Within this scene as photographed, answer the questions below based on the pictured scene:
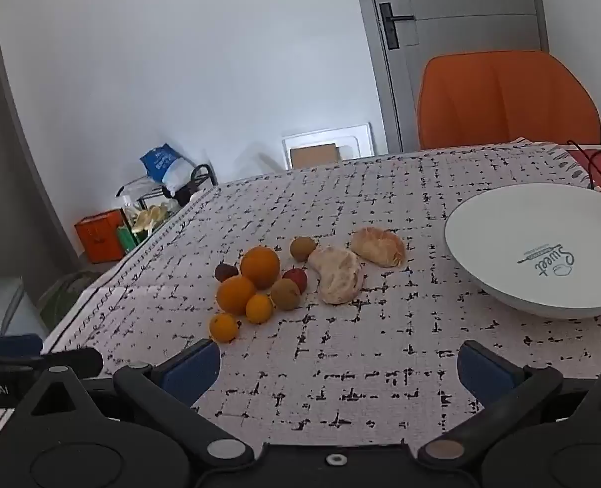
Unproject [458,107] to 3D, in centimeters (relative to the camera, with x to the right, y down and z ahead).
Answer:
(35.7, -31.9, 75.8)

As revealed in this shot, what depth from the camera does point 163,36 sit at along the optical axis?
1.74 m

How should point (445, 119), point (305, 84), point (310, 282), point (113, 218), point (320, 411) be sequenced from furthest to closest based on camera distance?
point (113, 218) > point (305, 84) > point (445, 119) > point (310, 282) > point (320, 411)

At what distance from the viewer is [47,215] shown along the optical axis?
2.39 m

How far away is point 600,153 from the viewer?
462 millimetres

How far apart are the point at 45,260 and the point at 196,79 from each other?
1.79 metres

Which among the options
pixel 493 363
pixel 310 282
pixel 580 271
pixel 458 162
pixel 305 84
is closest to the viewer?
pixel 493 363

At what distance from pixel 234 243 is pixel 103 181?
231.4 centimetres

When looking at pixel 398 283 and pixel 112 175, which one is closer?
pixel 398 283

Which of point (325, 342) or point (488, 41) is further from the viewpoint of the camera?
point (488, 41)

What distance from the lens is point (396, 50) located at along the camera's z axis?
1.55m

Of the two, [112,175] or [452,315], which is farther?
[112,175]

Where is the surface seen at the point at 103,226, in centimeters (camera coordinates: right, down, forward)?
(-138.0, -12.7, 234.1)

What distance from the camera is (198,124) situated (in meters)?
1.99

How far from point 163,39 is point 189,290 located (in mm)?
1918

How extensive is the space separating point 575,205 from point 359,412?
29.8 centimetres

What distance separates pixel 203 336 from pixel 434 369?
20.8 cm

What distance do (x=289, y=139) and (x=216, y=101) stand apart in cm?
46.2

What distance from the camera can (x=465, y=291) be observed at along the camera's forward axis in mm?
289

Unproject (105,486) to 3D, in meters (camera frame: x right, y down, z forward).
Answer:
(-0.031, 0.037, 0.043)

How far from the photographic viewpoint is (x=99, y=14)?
1710 millimetres

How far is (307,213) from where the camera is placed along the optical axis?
1.613ft

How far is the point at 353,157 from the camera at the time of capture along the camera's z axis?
1856 mm
